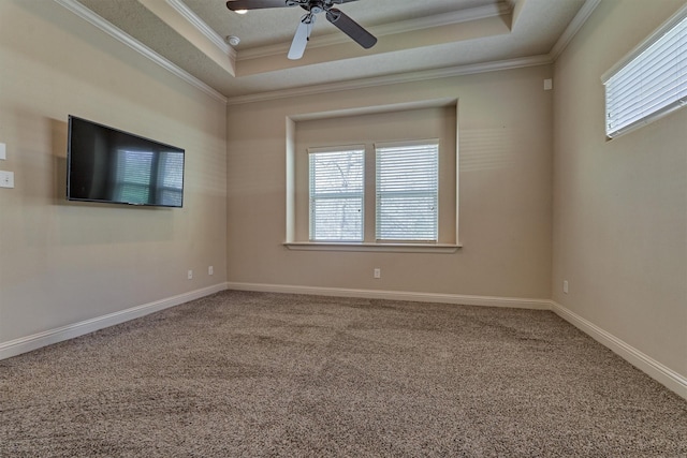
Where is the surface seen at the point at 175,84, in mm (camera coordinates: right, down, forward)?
(-2023, -1745, 3684)

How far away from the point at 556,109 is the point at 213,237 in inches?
178

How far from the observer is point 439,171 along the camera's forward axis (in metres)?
3.98

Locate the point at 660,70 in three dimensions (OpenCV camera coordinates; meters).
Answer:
(1.98, -0.99, 1.91)

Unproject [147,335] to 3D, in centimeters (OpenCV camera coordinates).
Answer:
(-174, 94, 272)

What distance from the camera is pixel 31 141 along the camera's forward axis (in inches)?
93.7

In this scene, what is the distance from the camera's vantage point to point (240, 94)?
4406mm

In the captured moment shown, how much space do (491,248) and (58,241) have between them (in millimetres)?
4283

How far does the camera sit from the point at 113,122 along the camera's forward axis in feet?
9.75

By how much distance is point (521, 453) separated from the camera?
1.31m

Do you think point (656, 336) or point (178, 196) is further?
point (178, 196)

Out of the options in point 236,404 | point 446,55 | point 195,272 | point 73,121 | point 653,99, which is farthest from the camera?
point 195,272

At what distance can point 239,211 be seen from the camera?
179 inches

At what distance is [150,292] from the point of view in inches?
134

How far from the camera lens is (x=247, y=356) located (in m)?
2.27

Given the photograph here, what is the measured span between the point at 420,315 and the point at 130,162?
3328 mm

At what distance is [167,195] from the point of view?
136 inches

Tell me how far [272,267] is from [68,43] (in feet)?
10.2

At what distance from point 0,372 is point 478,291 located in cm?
425

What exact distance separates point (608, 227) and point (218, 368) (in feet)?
10.3

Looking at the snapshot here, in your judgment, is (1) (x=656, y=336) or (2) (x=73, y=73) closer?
(1) (x=656, y=336)

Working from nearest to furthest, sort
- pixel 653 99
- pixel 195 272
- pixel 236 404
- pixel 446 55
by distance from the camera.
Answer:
pixel 236 404 < pixel 653 99 < pixel 446 55 < pixel 195 272

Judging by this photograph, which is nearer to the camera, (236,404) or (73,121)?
(236,404)
